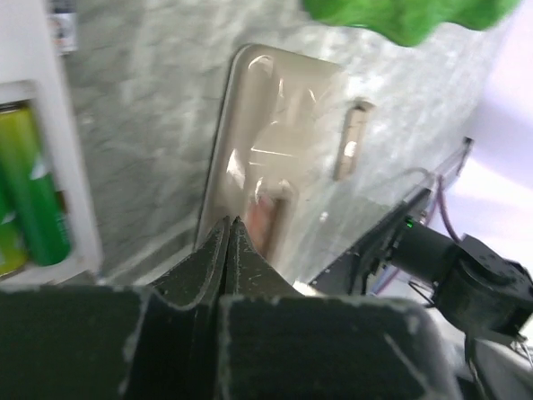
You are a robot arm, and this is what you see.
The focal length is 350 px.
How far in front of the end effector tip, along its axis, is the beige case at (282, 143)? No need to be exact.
Close to 3 cm.
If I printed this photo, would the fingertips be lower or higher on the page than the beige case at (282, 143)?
In the photo, the fingertips appear lower than the beige case at (282, 143).
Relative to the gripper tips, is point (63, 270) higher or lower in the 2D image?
In the 2D image, point (63, 270) appears lower than the gripper tips.
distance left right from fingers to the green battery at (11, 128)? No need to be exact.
Close to 5 cm left.
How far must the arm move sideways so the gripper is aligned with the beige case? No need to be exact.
2 cm right to line up with the beige case.
